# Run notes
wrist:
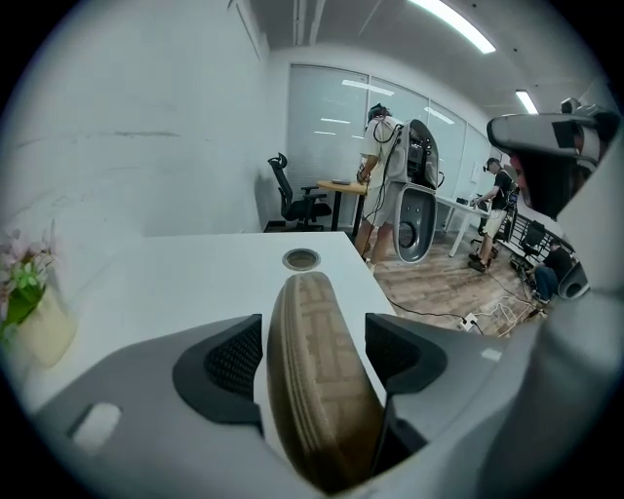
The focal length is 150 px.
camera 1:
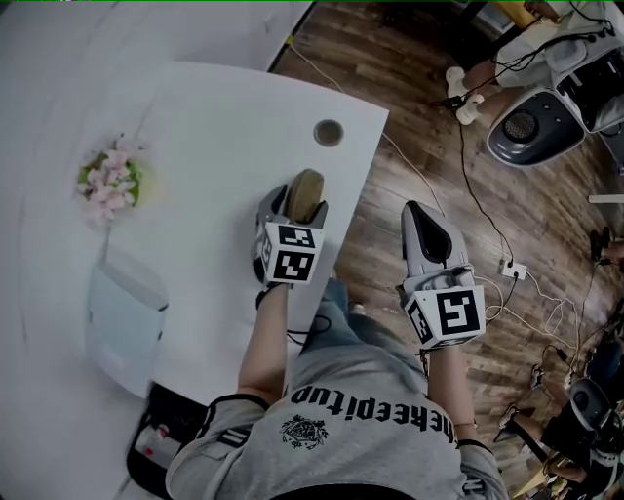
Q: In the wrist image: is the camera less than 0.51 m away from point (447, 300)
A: No.
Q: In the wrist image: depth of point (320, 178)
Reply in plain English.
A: 1.97 m.
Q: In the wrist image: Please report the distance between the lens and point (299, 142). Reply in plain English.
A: About 1.68 m.
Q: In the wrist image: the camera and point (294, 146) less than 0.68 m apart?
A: No.
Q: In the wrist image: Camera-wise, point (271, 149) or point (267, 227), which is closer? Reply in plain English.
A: Should be point (271, 149).
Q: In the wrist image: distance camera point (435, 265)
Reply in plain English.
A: It's 1.62 m away.
